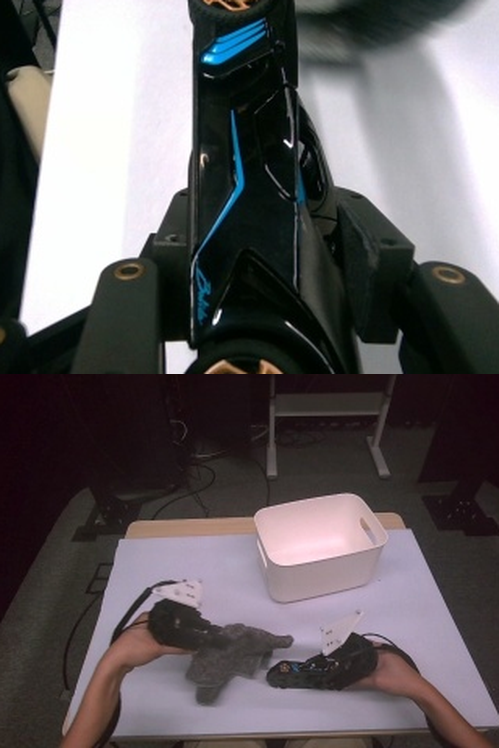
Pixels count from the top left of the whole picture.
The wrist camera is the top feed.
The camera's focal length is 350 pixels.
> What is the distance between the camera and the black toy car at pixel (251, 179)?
7.4 centimeters
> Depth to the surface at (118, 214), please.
14.0 centimeters
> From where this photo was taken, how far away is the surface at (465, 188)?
13.7 centimeters
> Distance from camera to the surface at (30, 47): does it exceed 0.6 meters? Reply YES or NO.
NO
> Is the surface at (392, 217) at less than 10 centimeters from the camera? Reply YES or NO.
NO
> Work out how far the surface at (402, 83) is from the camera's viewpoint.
15.8 centimeters
